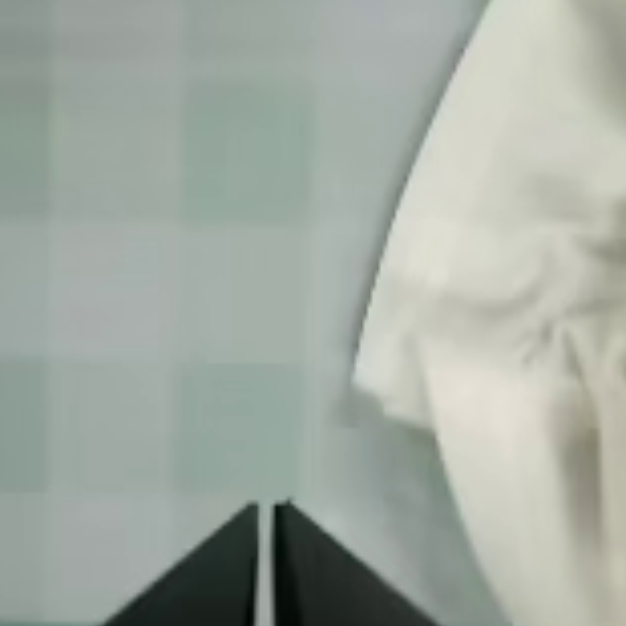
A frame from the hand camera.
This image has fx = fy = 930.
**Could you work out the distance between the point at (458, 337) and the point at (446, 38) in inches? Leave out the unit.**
3.7

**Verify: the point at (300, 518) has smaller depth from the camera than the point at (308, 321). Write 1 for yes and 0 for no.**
1

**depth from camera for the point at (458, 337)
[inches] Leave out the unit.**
11.7

